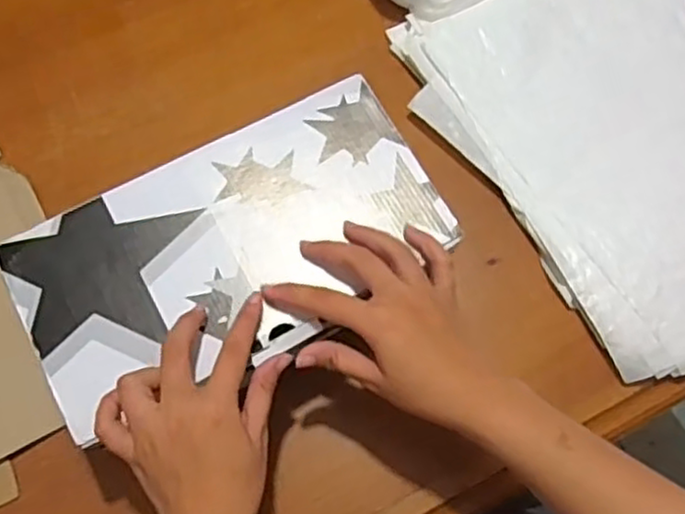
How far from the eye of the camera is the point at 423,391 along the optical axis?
426mm

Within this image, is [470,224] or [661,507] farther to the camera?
[470,224]

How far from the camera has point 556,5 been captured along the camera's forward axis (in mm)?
641

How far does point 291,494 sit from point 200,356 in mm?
143

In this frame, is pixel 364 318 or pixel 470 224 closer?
pixel 364 318

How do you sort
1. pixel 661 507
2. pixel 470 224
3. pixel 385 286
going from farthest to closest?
pixel 470 224 → pixel 385 286 → pixel 661 507

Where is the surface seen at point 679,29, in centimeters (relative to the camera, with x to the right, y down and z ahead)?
(30.9, -20.8, 63.8)

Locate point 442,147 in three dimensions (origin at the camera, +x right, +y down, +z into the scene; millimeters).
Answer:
(87, -95, 608)

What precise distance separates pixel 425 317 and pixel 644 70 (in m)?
0.350

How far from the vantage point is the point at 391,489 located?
53.5 cm

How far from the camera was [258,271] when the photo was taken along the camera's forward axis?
1.560 ft

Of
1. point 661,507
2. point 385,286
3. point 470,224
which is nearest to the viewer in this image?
point 661,507

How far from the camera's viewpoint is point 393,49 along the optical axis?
0.642 m

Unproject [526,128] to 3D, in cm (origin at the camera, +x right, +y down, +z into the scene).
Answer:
(15.8, -11.1, 60.2)

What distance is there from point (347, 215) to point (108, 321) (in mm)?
171

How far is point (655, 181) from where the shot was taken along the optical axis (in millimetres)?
585

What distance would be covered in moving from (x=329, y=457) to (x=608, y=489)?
0.214 m

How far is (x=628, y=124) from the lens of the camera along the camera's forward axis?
23.96 inches

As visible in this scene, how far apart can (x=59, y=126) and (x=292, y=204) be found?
26.2 cm

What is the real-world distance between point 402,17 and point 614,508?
456mm

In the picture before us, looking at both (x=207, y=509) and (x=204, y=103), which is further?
(x=204, y=103)

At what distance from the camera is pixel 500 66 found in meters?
0.619

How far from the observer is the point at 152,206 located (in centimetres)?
48.4
